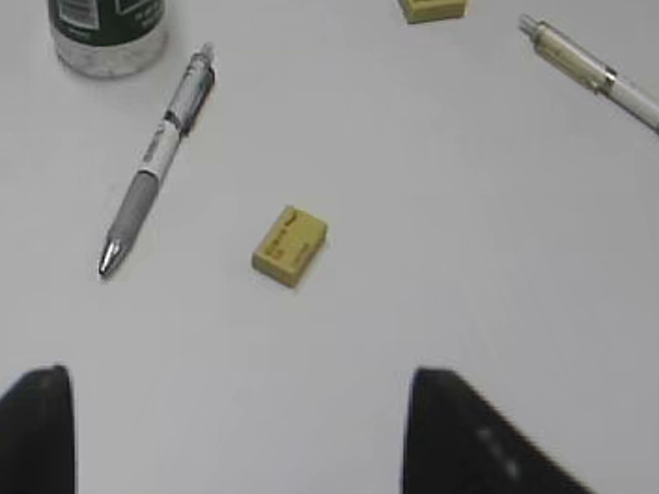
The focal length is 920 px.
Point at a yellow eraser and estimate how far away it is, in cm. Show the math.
Location: (284, 254)
Endpoints: (270, 276), (310, 215)
Span in pixels = √((310 − 270)² + (276 − 215)²) = 73 px
Actual span ≈ 3.4 cm
Depth = focal length × actual span ÷ span in pixels = 920 × 3.4 ÷ 73 = 42.8 cm
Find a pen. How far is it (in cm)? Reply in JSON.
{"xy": [555, 45], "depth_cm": 48.3}
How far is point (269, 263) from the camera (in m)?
0.396
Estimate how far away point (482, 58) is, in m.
0.489
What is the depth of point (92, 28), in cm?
44.1
